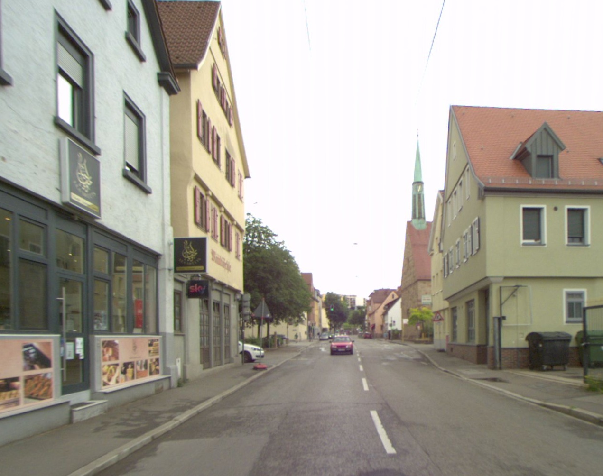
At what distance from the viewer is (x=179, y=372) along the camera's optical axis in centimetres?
1239

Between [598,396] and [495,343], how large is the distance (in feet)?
21.9

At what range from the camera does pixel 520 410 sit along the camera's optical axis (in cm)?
834

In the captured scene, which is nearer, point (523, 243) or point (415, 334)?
point (523, 243)

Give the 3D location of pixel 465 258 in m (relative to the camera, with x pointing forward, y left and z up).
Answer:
(20.27, -7.86, -0.94)

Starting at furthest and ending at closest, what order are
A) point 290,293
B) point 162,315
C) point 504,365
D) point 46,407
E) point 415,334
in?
1. point 415,334
2. point 290,293
3. point 504,365
4. point 162,315
5. point 46,407

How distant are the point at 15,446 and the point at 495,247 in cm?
1546

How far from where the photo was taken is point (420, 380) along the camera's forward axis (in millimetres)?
13726

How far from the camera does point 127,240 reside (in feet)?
33.6

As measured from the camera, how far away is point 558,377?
13.0 meters

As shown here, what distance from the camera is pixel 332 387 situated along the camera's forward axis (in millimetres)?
12527

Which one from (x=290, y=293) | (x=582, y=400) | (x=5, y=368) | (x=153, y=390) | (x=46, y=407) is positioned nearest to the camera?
(x=5, y=368)

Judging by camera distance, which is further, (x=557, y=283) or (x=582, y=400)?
(x=557, y=283)

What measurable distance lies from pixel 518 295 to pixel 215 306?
38.7 ft

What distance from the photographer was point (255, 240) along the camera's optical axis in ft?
129

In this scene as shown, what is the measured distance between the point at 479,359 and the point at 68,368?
15707mm

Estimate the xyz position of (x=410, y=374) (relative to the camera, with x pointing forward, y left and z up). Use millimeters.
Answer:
(15853, -4239, -5262)

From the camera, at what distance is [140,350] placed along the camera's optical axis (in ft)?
33.6

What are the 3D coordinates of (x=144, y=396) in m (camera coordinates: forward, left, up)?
(9.83, 3.62, -3.65)

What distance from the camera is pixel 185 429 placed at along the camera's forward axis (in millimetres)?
7691

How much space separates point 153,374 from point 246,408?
274cm

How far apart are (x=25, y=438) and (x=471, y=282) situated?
1714 cm

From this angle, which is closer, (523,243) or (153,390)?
(153,390)
